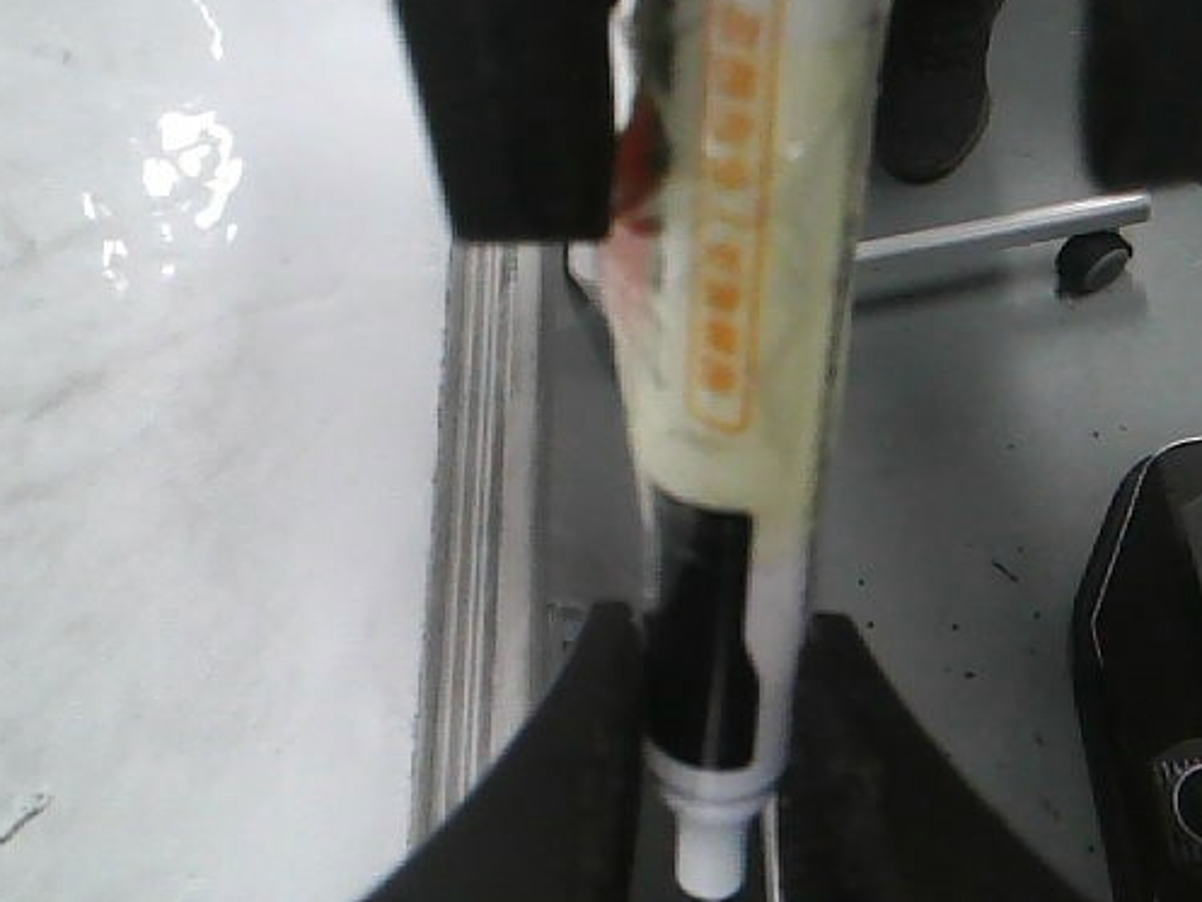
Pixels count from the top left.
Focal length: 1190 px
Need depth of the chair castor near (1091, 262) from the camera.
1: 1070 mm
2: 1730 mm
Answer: 1: 1070 mm
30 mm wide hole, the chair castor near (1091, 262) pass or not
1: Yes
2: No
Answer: 2: No
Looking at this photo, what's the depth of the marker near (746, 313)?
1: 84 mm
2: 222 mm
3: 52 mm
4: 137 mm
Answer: 1: 84 mm
